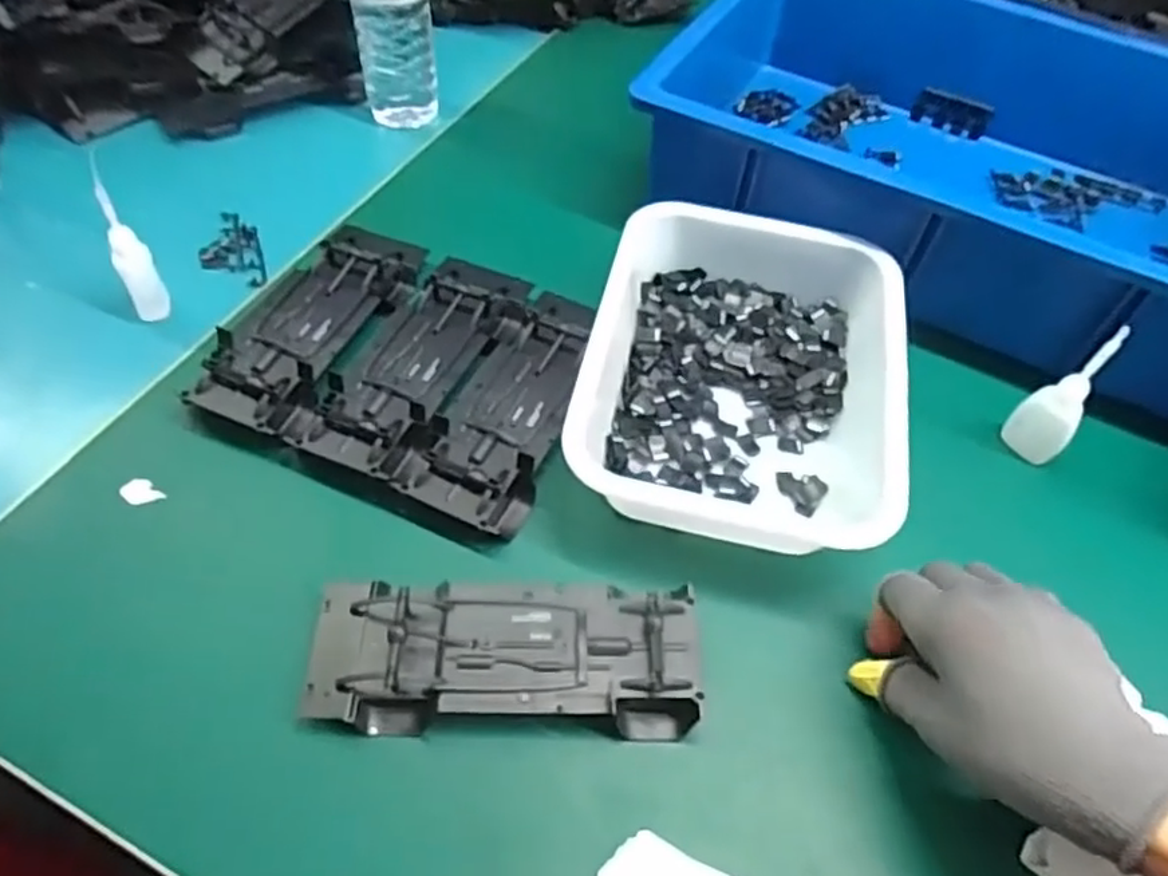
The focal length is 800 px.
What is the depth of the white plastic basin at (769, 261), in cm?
51.4
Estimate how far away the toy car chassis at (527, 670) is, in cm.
40.9
